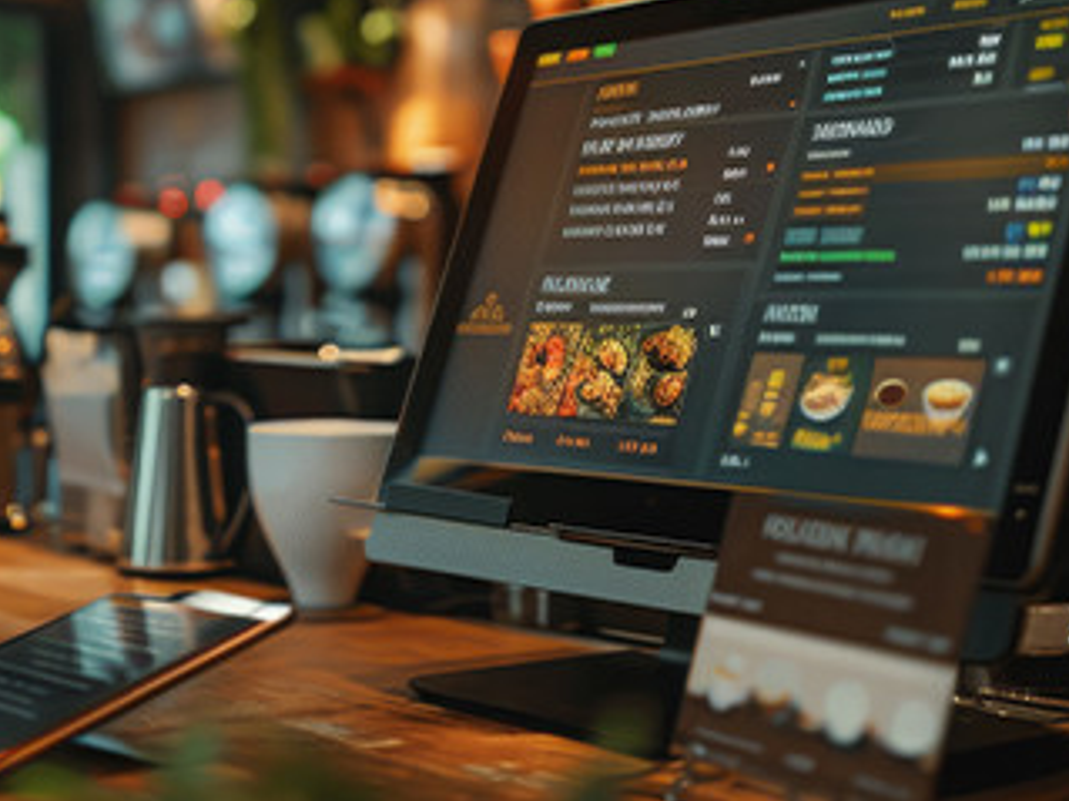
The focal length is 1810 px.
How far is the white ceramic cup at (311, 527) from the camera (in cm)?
150.5
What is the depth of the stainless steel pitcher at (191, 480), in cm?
173.4
